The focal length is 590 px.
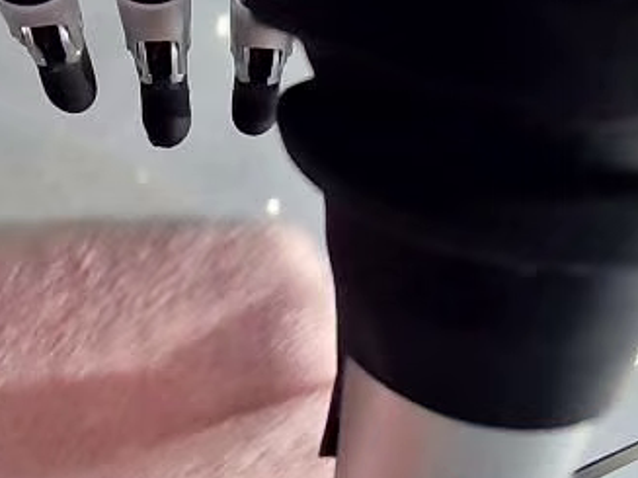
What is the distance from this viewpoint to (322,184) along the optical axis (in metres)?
0.069

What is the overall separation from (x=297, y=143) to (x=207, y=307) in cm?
14.2

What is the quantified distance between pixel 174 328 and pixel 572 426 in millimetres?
141

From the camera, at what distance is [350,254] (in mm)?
72

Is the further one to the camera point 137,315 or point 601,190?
point 137,315

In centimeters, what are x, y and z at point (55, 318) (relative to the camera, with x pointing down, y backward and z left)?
(2.6, -17.9, 8.3)

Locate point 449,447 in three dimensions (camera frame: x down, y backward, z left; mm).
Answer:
(25, -76, -15)

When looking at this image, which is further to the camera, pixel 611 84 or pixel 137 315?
pixel 137 315

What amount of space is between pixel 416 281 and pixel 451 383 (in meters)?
0.013

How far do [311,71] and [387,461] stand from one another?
5.1cm

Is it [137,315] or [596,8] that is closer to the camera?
[596,8]

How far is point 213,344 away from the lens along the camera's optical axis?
0.656ft

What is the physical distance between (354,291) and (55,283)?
139 mm

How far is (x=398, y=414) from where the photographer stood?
3.03 inches

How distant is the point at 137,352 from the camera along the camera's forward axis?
18.9cm

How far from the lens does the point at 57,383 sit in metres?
0.176

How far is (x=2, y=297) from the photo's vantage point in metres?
0.174

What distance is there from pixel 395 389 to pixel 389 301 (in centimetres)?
1.3

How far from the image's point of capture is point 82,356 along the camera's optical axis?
18.1 centimetres

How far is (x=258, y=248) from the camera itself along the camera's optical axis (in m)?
0.214

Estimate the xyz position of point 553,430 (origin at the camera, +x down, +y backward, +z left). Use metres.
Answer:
(0.022, -0.074, -0.027)
